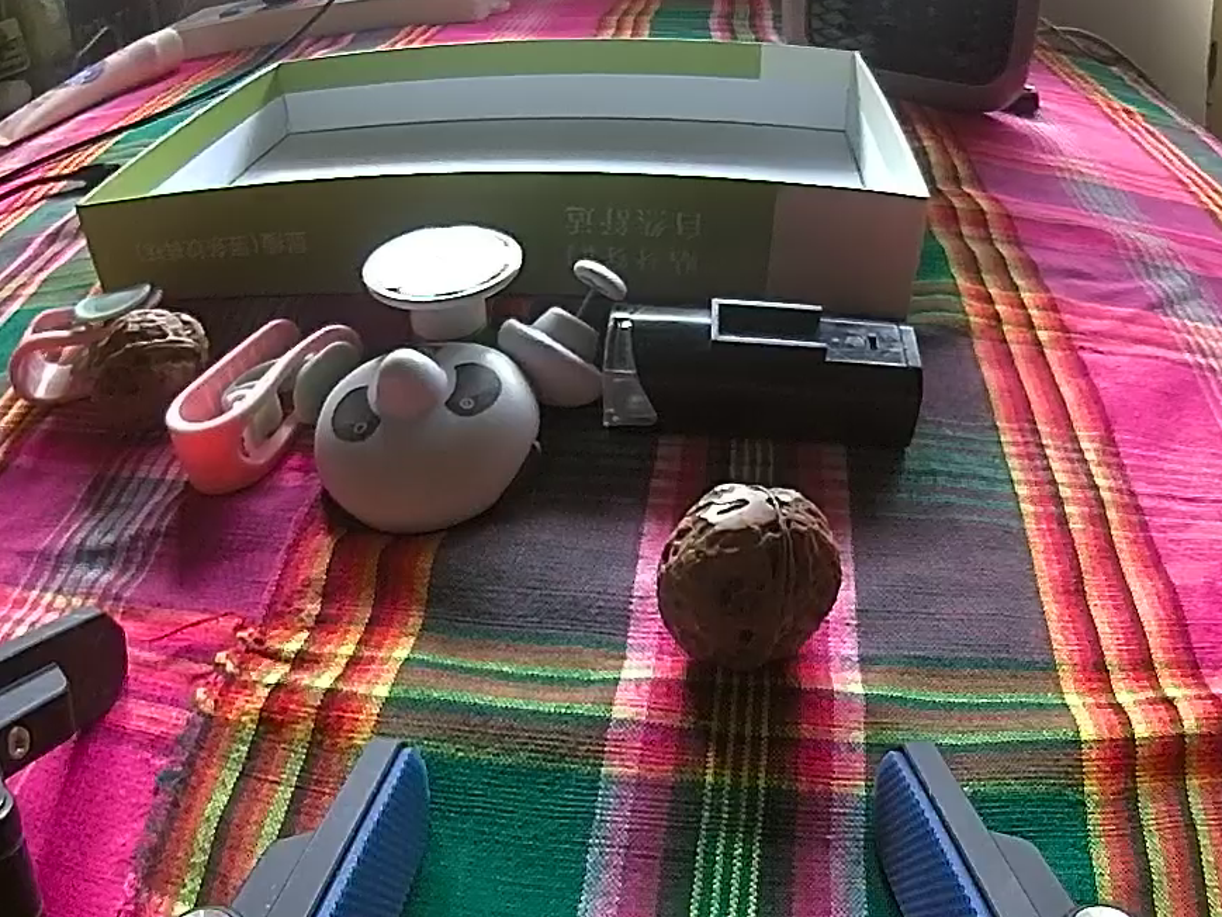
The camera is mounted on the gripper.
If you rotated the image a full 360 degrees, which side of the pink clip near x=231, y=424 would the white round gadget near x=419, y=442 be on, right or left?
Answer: right
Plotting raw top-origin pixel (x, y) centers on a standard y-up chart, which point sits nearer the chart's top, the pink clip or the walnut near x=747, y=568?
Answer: the walnut
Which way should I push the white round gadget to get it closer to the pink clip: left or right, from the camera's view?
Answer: left
